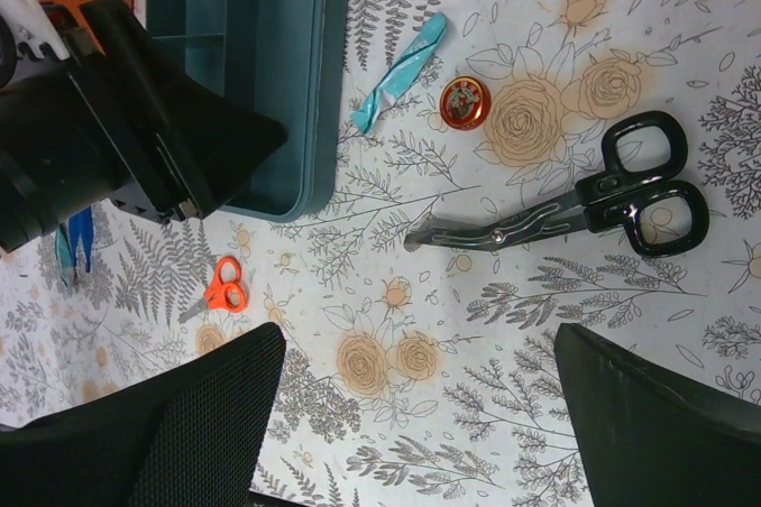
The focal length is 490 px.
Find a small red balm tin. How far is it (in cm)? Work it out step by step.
Position in the image: (465, 98)
Edges: (464, 76), (464, 129)
Apparent size = 129 - 76 = 53 px
True size ≈ 2.6 cm
Distance = focal length × true size / apparent size = 490 × 2.6 / 53 = 24.0 cm
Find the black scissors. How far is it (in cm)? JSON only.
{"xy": [617, 191], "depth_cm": 21.4}
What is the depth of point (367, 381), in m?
0.305
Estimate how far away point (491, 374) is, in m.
0.262
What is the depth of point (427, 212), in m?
0.269
